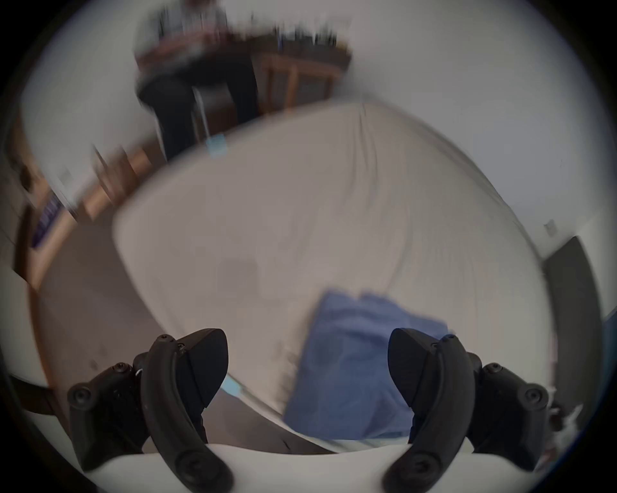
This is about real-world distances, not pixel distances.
how far the spot at pixel (338, 165) from the spot at pixel (424, 174)
About 34 cm apart.
Distance, the spot at pixel (289, 142) to the spot at pixel (272, 277)?
I'd say 37 cm.
Please compare the spot at pixel (410, 106) and the spot at pixel (410, 203) and say which is nearer to the camera.
The spot at pixel (410, 203), it seems.
Estimate how far from the lens the spot at pixel (289, 142) is.
About 45 cm.
What depth does the camera see the spot at pixel (286, 289) at?
Its depth is about 28 cm.
How much distance separates the camera from the spot at pixel (338, 165)?
41 cm from the camera.
Distance, the spot at pixel (410, 106) to the spot at pixel (410, 203)?
The distance is about 103 cm.
